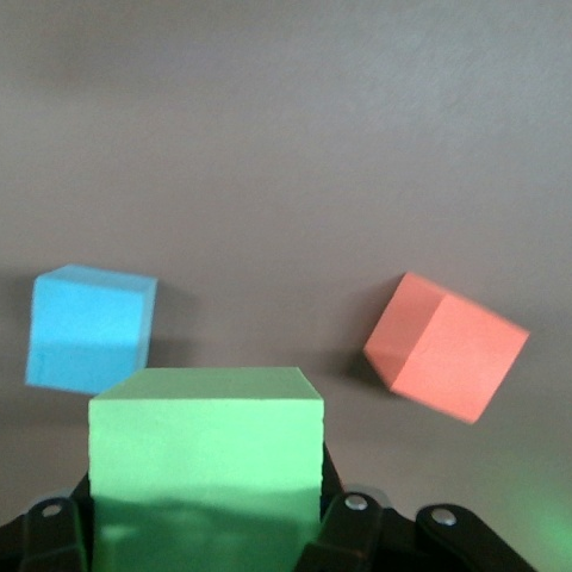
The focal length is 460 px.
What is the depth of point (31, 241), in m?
0.29
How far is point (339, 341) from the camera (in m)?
0.32
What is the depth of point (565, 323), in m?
0.32
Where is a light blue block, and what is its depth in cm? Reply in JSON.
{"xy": [92, 312], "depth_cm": 23.7}
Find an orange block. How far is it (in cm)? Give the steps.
Pixel: (441, 350)
Edges: (381, 318), (499, 382)
Size in the image = √((499 - 381)² + (382 - 318)²) = 134 px
True size ≈ 7.9 cm
Distance from the camera = focal length × true size / size in the image = 460 × 7.9 / 134 = 27.1 cm
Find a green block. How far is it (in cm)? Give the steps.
Pixel: (205, 455)
Edges: (89, 470), (321, 470)
Size in the image = 321 - 89 = 232 px
True size ≈ 5.7 cm
Distance from the camera = focal length × true size / size in the image = 460 × 5.7 / 232 = 11.3 cm
